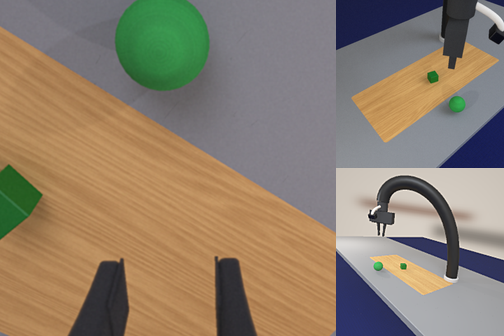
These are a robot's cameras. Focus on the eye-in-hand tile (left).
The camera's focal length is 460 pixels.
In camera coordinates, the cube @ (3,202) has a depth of 0.33 m.
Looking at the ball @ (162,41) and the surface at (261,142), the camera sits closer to the ball @ (162,41).
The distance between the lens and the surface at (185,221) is 0.36 m.
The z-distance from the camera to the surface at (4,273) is 0.39 m.
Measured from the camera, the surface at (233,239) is 0.37 m away.
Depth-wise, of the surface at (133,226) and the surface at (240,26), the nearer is the surface at (240,26).
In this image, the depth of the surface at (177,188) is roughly 0.35 m.
